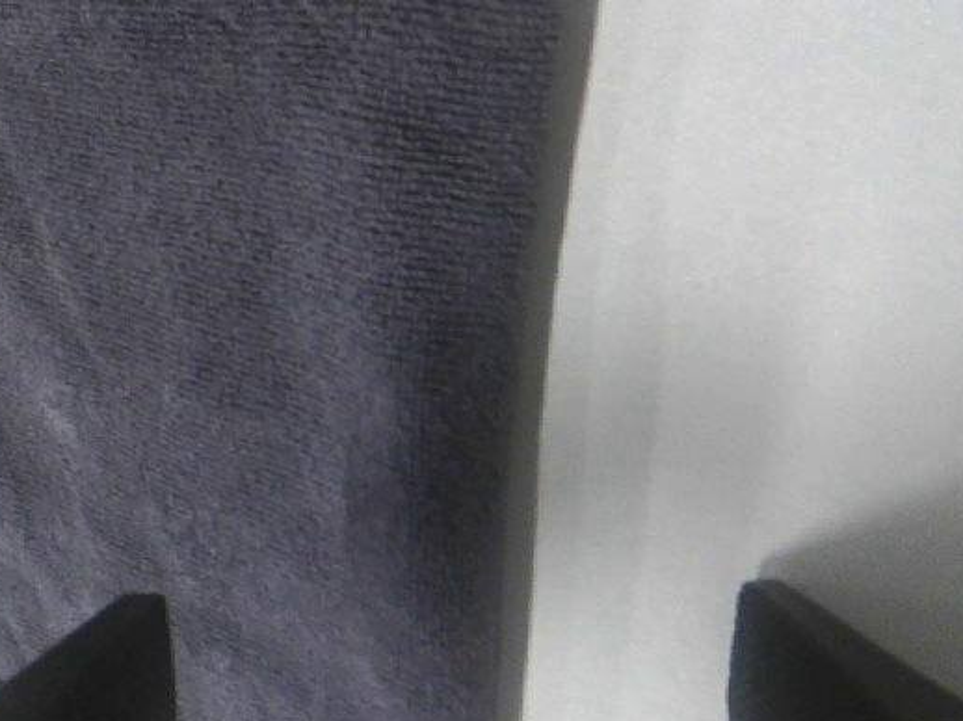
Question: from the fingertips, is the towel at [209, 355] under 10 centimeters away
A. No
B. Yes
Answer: B

